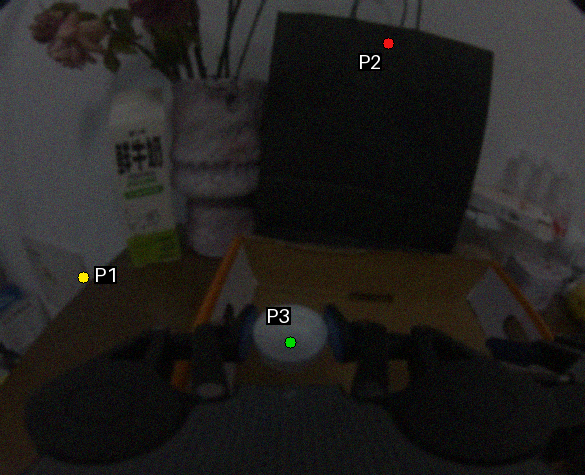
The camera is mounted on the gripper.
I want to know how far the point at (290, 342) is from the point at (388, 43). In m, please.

roughly 0.298 m

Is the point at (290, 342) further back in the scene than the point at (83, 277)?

nope

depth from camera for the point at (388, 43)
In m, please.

roughly 0.221 m

